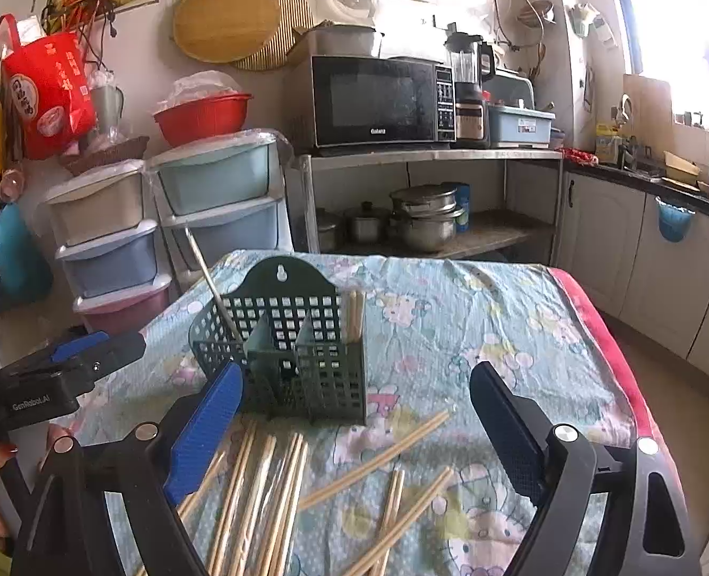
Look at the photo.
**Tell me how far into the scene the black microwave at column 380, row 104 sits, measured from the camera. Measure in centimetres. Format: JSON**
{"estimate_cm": 80.3}

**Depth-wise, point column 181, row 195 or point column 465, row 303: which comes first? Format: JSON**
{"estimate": "point column 465, row 303"}

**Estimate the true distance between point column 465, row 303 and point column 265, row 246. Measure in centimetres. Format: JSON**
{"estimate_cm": 57.2}

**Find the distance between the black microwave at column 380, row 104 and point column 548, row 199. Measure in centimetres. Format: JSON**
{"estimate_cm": 99.9}

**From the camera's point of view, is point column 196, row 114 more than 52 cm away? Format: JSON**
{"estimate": true}

